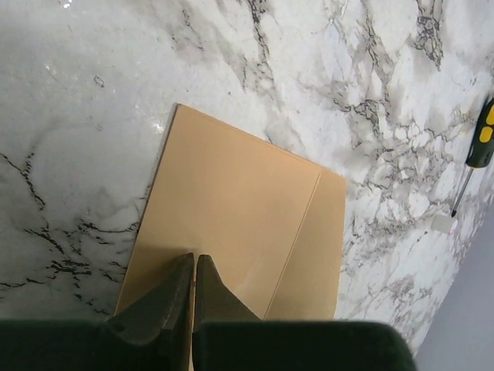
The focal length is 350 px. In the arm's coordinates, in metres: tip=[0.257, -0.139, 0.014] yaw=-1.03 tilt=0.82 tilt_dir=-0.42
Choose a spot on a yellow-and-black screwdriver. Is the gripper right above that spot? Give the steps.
Yellow-and-black screwdriver: at (481, 150)
Going straight down, the gripper lands at: (187, 257)
Offset right in the image: about 0.418 m
Offset up in the image: about -0.021 m (measured in the arm's xy plane; from this camera angle, the point appears above the landing spot)
Image right, in the arm's axes = (cos(yaw), sin(yaw)) = (cos(-1.03), sin(-1.03)) = (0.515, -0.857)
Image up, in the arm's axes = (-sin(yaw), cos(yaw)) = (0.857, 0.515)
Move = offset right * image right + offset up * image up = 0.418 * (0.515, -0.857) + (-0.021) * (0.857, 0.515) = (0.197, -0.369) m
New position = tip + move = (0.257, -0.139) + (0.197, -0.369) = (0.454, -0.508) m
Length of the move = sqrt(0.197^2 + (-0.369)^2) = 0.418 m
Lined up (within 0.02 m)? 0.418 >= 0.02, so no
